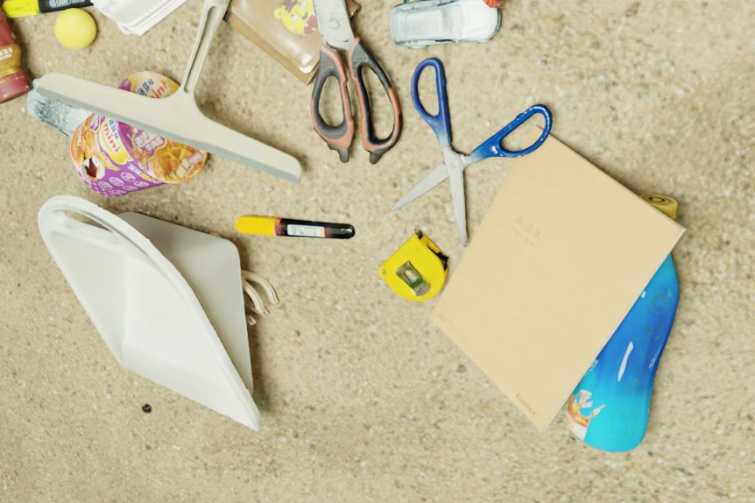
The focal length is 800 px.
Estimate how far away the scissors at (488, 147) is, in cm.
69.3
